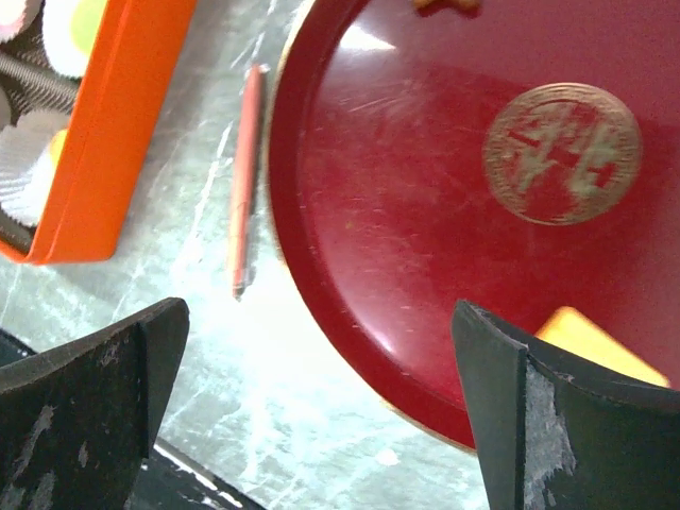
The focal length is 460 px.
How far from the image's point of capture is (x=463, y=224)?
24.5 centimetres

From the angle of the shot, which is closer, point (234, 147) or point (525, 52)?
point (525, 52)

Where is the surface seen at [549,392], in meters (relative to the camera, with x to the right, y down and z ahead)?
(0.037, 0.025, 0.082)

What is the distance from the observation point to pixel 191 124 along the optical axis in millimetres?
302

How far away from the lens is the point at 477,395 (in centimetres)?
12.3

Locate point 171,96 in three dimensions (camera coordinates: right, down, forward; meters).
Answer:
(-0.113, -0.106, 0.306)

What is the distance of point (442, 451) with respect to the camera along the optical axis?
25.4 cm

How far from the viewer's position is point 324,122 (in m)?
0.268

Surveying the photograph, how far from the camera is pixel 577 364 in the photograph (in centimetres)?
8.9

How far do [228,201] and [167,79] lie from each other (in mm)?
94

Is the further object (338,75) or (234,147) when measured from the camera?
(234,147)

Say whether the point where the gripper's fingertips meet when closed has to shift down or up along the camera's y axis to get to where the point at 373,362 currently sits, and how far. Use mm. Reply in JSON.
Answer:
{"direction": "down", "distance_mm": 41}

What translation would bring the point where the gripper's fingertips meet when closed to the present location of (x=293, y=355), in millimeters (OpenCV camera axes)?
(-22, 43, 133)

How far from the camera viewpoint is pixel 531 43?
0.232 metres

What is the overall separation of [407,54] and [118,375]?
22.2 cm

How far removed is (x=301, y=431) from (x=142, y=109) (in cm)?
22.8

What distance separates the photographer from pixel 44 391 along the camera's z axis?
3.02 inches

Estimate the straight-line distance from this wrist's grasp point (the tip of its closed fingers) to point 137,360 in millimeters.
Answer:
57

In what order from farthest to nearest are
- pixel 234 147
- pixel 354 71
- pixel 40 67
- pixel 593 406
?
1. pixel 40 67
2. pixel 234 147
3. pixel 354 71
4. pixel 593 406

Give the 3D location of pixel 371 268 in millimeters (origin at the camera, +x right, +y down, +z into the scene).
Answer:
(18, 8, 262)

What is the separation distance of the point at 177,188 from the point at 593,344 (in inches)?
10.24

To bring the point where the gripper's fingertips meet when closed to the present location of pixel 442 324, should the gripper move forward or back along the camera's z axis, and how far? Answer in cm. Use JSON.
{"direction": "forward", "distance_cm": 10.1}

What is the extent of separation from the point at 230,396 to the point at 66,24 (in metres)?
0.279

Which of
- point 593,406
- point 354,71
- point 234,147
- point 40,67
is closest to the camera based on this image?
point 593,406

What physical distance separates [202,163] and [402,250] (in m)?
0.144

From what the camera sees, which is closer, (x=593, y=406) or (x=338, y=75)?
(x=593, y=406)

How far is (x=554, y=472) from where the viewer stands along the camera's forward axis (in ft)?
0.264
